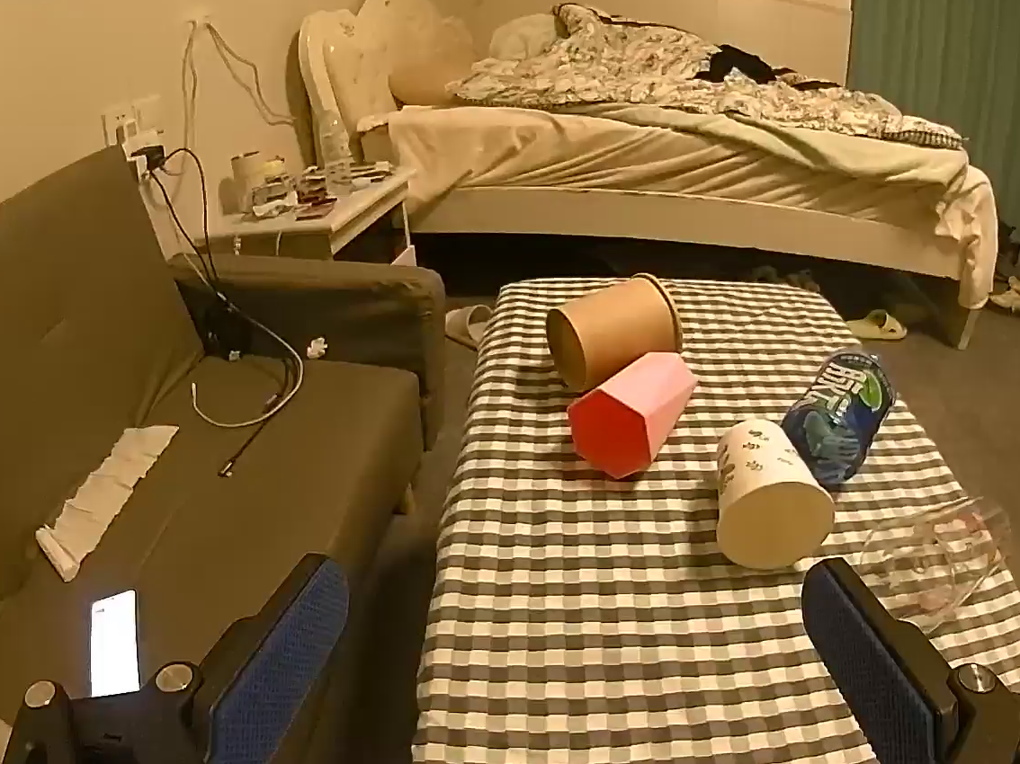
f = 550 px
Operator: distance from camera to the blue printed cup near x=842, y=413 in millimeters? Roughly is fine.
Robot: 341mm
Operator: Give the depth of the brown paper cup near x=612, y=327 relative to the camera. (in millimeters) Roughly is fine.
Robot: 427mm
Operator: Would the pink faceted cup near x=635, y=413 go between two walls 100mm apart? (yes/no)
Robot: yes
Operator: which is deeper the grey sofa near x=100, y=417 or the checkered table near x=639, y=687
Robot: the grey sofa
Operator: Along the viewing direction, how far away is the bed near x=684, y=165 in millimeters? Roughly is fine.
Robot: 1376mm
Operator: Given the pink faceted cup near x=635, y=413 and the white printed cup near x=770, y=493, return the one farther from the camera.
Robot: the pink faceted cup
